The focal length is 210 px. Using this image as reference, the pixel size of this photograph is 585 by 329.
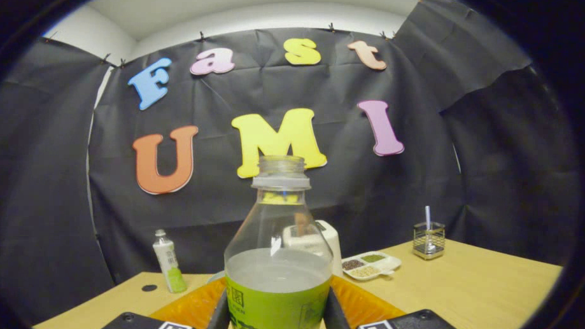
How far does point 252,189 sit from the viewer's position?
0.752 meters

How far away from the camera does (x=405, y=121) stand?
87.0cm

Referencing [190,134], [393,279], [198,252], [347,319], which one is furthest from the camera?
[190,134]

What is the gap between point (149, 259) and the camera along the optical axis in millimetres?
617

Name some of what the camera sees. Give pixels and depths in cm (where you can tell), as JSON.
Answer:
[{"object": "table", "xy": [470, 291]}, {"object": "uncapped bottle", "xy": [278, 291], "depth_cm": 7.9}]

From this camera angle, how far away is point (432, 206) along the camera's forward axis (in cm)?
77.4

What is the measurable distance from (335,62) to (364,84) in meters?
0.211

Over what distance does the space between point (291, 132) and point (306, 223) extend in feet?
2.437

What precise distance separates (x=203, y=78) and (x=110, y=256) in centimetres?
108.5

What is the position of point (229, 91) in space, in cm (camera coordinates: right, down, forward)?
(-27.8, -39.7, 85.9)

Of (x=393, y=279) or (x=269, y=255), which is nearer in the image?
(x=269, y=255)

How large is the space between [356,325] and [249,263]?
0.066 metres

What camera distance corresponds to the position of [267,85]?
87.9 cm

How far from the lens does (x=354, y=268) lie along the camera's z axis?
50.1cm

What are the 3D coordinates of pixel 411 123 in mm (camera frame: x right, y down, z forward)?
(581, -251, 868)

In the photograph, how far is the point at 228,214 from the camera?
0.715 metres

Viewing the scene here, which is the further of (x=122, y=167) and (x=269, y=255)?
(x=122, y=167)

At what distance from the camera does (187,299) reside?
0.082 metres
